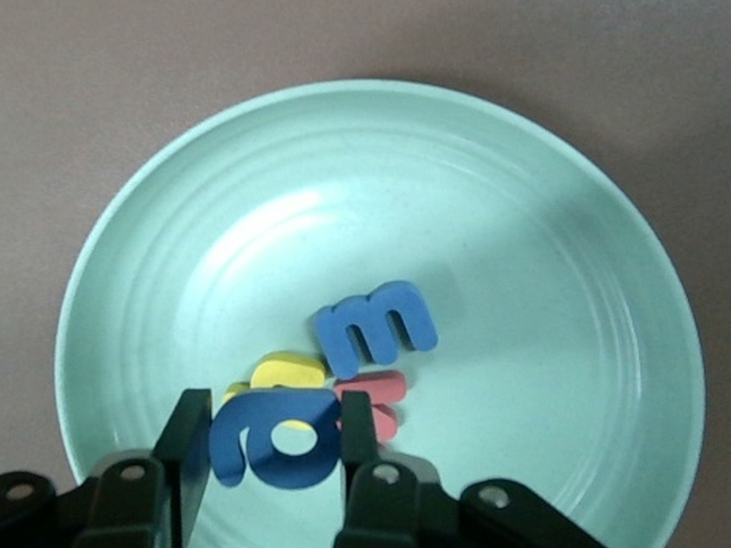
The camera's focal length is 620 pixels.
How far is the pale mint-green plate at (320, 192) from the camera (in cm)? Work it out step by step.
True size: about 18.7 cm
Opposite edges: (81, 253), (699, 355)
Size in the image = sqrt((699 - 81)^2 + (355 - 253)^2) = 626 px
Depth = focal length * true size / size in the image = 620 * 18.7 / 626 = 18.5 cm
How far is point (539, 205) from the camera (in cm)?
18.9
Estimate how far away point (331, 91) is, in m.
0.177
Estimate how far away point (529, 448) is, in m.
0.207
